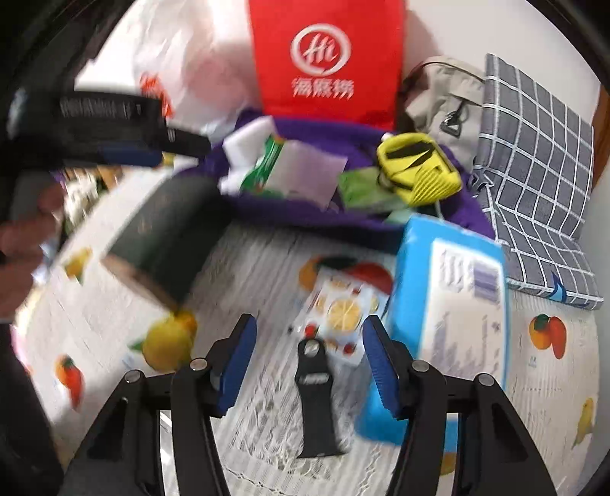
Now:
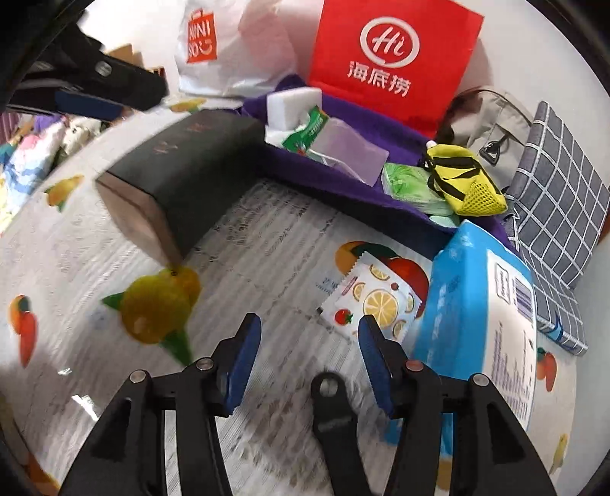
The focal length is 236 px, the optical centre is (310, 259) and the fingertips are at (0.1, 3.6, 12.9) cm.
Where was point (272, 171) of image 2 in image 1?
[236, 214]
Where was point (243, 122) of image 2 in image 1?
[196, 186]
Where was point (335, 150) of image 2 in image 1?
[291, 175]
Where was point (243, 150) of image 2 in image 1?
[205, 207]
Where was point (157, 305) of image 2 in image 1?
[167, 343]
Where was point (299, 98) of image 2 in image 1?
[250, 135]
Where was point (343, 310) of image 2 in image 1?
[311, 322]
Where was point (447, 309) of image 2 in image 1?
[393, 307]
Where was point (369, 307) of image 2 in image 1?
[333, 315]
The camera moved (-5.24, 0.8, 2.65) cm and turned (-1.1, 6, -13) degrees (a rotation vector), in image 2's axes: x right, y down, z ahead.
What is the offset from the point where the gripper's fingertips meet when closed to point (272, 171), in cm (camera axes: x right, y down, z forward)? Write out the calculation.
In image 1: (236, 214)
Lens distortion: small
Corrected for the turn = (236, 214) rotated by (1.1, -6, 13) degrees = (221, 189)
Parallax in x = 221 - 272 = -51 px
Pixels from centre = 221 - 310 = -89 px
Depth = (focal length * move right - pixels from centre * move ahead) / parallax = (236 * (-5.24) - (-89) * 2.65) / (-51) = (-1236.64 - (-235.85)) / (-51) = -1000.79 / (-51) = 19.6 cm
Right of the camera ~ -3.3 cm
Down from the camera ~ -7.8 cm
Offset = (right, down, depth) - fingertips = (-3.3, -7.8, 19.6) - (0.1, 3.6, 12.9) = (-3.4, -11.4, 6.7) cm
Between the fingers? no
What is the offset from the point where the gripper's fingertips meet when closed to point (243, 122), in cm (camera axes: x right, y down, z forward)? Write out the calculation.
In image 1: (196, 186)
Lens distortion: large, but it has little effect on this depth
Corrected for the turn = (196, 186) rotated by (1.1, -6, 13) degrees = (185, 149)
Parallax in x = 185 - 243 = -58 px
Pixels from centre = 185 - 310 = -125 px
Depth = (focal length * move right - pixels from centre * move ahead) / parallax = (236 * (-5.24) - (-125) * 2.65) / (-58) = (-1236.64 - (-331.25)) / (-58) = -905.39 / (-58) = 15.6 cm
Right of the camera ~ -5.3 cm
Down from the camera ~ -10.6 cm
Offset = (right, down, depth) - fingertips = (-5.3, -10.6, 15.6) - (0.1, 3.6, 12.9) = (-5.4, -14.2, 2.7) cm
Between the fingers? no
